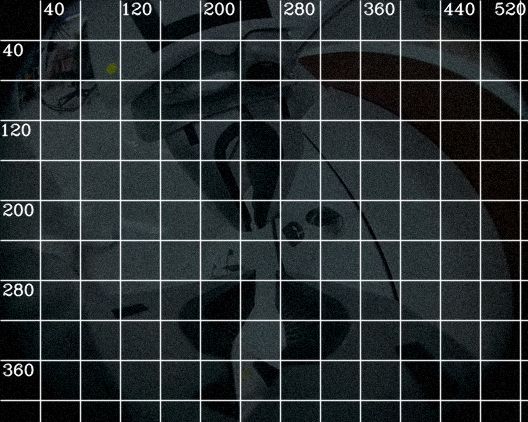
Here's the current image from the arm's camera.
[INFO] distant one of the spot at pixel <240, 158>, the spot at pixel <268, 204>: the spot at pixel <240, 158>
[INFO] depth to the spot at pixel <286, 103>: 9.2 cm
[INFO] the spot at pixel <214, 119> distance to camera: 8.1 cm
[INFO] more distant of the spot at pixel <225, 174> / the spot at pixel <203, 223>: the spot at pixel <203, 223>
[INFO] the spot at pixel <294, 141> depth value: 10.7 cm
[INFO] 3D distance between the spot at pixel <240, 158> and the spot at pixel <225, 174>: 45.3 cm
